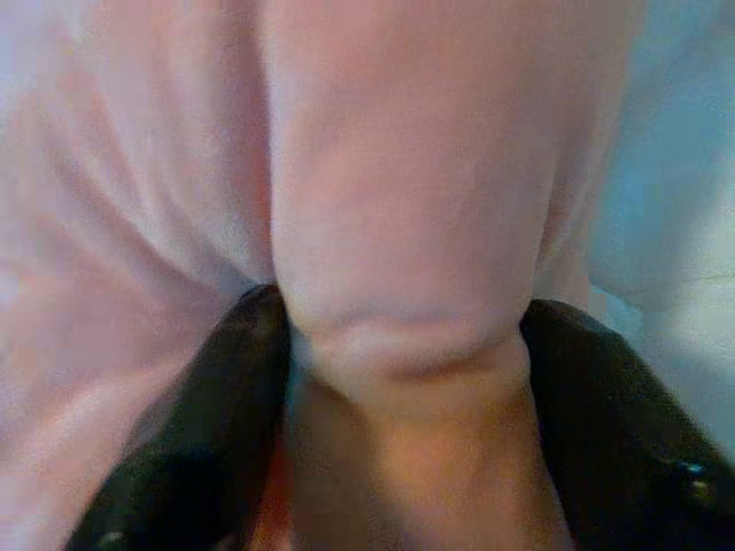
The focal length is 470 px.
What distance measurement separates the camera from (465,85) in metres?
0.06

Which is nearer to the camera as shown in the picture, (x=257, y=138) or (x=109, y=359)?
(x=257, y=138)

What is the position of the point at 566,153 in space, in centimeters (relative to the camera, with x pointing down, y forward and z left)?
(-1.9, 7.4, -3.2)

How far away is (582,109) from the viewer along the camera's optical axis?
7.2 centimetres

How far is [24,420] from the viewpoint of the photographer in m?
0.10

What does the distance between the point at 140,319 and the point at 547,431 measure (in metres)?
0.08

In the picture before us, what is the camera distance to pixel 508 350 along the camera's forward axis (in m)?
0.08

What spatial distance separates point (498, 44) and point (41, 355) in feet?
0.35

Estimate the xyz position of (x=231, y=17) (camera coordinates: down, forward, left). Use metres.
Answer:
(-0.036, 0.065, 0.019)

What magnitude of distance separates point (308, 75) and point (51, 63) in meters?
0.05

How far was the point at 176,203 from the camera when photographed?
84 millimetres

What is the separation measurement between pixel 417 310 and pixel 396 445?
2.4 centimetres

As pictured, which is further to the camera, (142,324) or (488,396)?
(142,324)

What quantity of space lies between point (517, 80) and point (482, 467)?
0.06m

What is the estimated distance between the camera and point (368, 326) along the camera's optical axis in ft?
0.24

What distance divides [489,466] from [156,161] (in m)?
0.08

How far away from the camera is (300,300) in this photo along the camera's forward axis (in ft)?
0.26

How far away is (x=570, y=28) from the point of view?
0.212 ft

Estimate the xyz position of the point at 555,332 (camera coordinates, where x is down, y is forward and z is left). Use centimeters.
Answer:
(1.0, 7.8, -3.2)

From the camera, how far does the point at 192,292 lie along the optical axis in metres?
0.09
